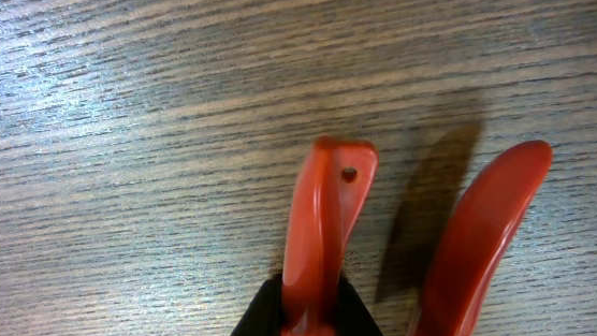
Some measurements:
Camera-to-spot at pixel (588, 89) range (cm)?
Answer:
7.3
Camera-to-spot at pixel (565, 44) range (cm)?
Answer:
7.0
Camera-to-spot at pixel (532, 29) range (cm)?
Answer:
7.0
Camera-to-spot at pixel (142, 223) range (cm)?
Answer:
9.2
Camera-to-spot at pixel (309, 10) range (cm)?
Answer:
7.1
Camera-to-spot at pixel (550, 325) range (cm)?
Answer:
9.7
